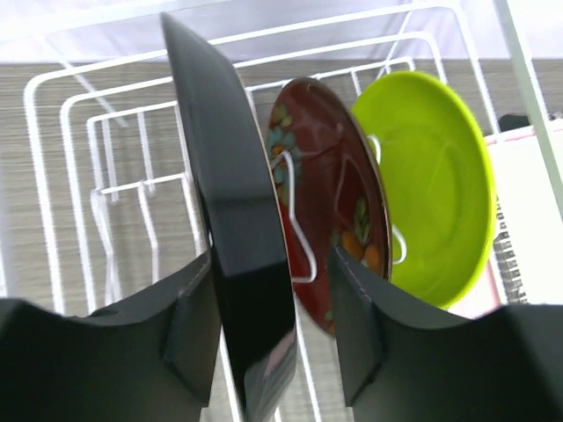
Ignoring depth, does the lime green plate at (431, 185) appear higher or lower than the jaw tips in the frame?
In the frame, the lime green plate at (431, 185) appears higher than the jaw tips.
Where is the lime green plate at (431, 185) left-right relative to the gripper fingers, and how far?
Roughly 9.2 centimetres right.
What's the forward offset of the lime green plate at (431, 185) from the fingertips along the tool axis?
Around 6.3 centimetres to go.
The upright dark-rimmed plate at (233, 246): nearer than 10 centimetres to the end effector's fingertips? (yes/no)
Yes.
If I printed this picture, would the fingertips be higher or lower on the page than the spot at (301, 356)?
In the picture, the fingertips appear higher than the spot at (301, 356).
